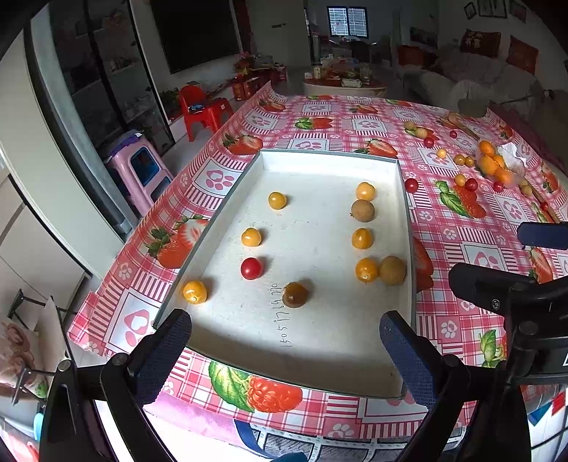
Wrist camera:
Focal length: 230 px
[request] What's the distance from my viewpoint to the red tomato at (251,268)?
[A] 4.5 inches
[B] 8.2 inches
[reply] [B]
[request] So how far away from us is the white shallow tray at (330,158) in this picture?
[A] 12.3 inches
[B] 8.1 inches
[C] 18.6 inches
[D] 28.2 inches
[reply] [A]
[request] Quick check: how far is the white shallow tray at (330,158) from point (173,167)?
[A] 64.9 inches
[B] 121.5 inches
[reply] [A]
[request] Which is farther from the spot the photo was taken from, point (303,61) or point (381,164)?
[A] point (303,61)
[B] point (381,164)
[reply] [A]
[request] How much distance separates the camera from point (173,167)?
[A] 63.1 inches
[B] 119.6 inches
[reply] [A]
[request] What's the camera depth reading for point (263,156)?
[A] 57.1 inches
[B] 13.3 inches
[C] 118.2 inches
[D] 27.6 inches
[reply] [B]
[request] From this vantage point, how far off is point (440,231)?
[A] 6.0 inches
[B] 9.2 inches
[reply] [B]
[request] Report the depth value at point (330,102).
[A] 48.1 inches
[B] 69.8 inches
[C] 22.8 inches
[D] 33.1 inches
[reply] [C]
